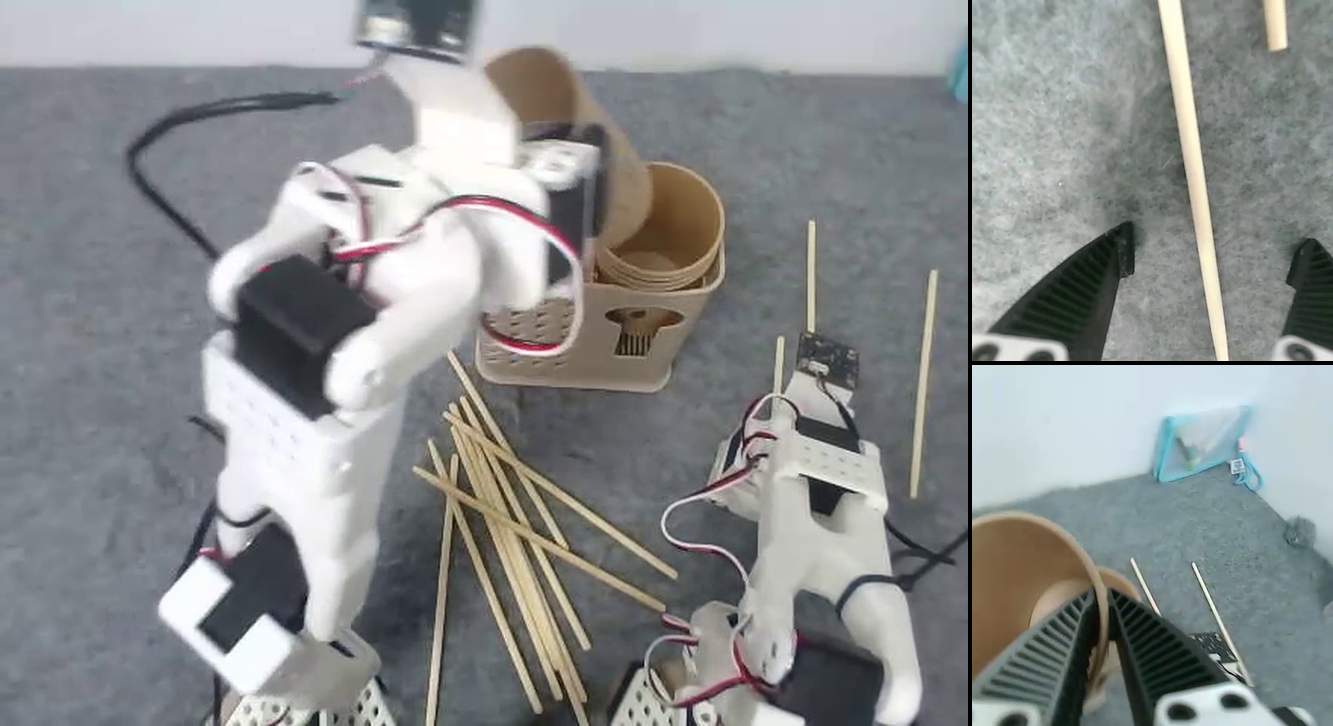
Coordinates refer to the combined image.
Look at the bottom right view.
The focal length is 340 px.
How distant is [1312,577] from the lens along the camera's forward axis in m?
0.626

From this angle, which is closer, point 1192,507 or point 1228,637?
point 1228,637

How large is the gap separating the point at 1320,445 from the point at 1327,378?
0.371 feet

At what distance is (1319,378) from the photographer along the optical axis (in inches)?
24.44

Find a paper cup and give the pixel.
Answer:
(978,584)

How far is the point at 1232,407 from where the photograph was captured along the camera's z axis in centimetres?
66.0

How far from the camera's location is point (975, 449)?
1.402 ft

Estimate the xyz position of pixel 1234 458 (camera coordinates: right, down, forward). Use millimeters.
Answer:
(187, -198, 786)

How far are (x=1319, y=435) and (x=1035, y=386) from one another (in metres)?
0.507

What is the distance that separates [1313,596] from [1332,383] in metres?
0.371

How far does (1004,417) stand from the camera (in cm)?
42.0

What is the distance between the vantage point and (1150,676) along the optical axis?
8.9 cm

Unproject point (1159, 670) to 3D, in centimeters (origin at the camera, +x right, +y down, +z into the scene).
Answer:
(0.2, 3.3, 9.1)

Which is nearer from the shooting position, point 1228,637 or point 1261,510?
point 1228,637

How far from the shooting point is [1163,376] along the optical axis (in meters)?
0.520

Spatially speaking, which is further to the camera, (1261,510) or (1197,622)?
(1261,510)

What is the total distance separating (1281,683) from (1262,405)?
1.765 feet

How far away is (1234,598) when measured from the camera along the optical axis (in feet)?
1.779
